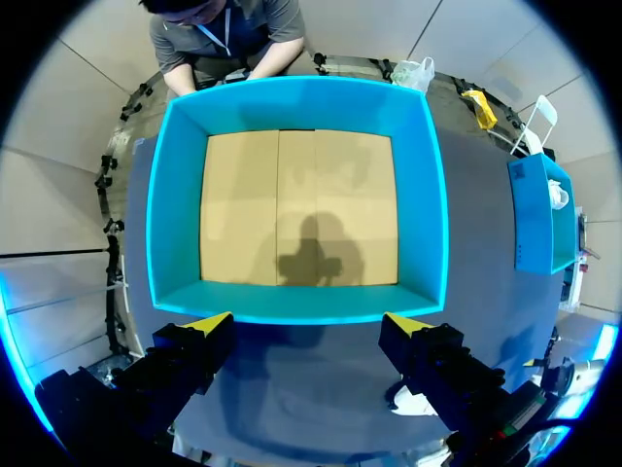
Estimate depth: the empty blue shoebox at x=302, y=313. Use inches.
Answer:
8.5 in
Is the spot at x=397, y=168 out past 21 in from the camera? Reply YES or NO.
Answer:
NO
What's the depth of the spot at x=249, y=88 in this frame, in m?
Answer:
0.213 m
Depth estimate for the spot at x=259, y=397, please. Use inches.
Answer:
13.5 in
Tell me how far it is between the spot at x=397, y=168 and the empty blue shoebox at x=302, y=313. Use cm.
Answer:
28.9 cm
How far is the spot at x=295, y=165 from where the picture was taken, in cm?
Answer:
33.9 cm
